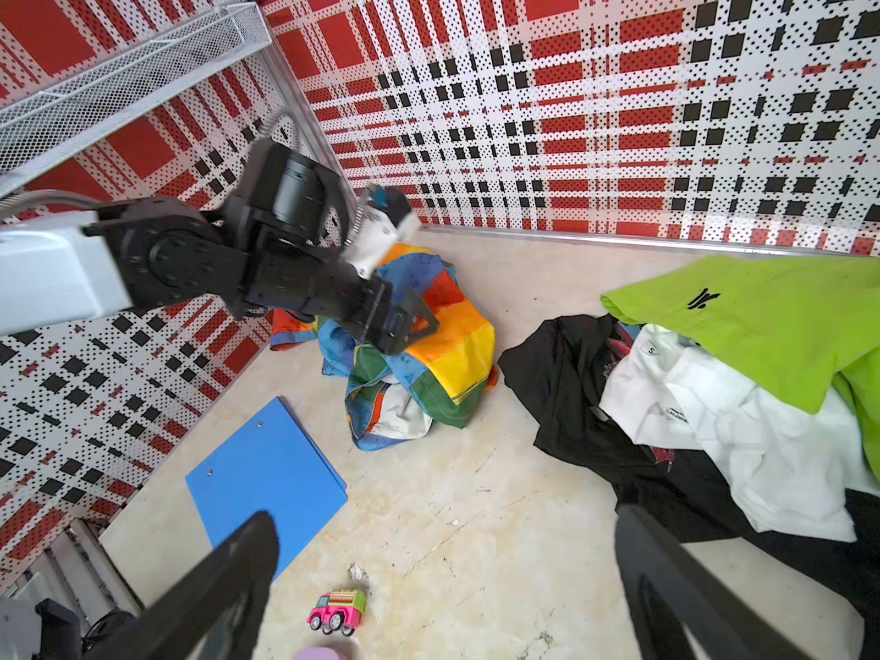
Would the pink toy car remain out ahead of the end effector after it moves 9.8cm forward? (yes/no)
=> yes
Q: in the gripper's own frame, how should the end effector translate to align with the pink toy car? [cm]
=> left: 10.8cm, down: 31.1cm
